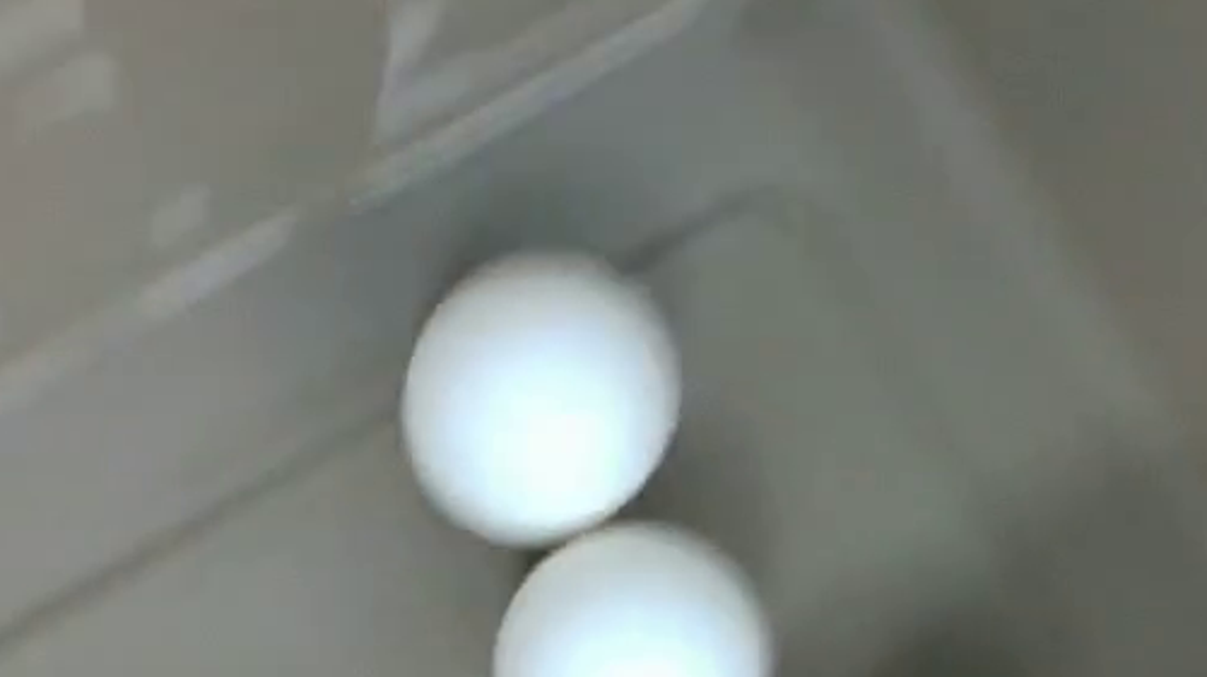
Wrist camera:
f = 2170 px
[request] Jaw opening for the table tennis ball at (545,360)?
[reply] ~4.1 cm
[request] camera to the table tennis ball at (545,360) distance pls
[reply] ~31.2 cm
